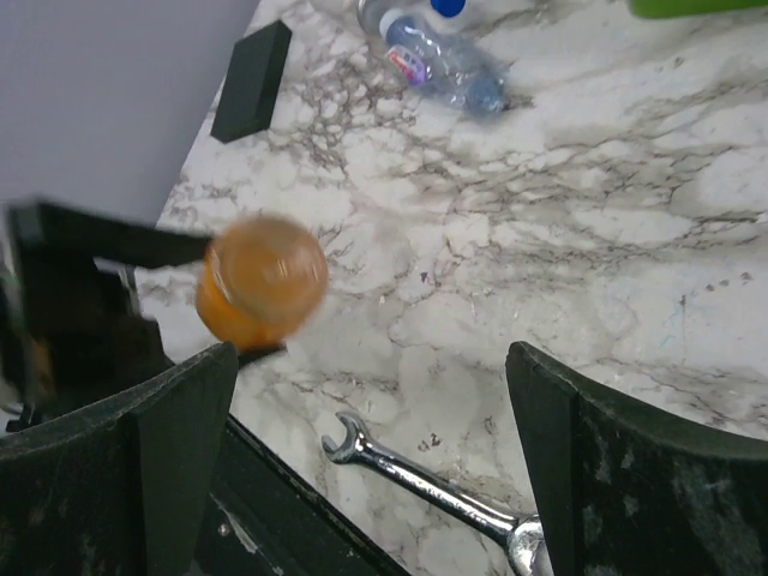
<question>Which way would a fan aimed from the bottle located at 262,282 at the marble push the air, left or right as seen by the camera?</question>
<answer>Right</answer>
<question>Tapping the marble on its right side as the camera sees it: will that move the marble away from the bottle located at 262,282?</question>
<answer>No</answer>
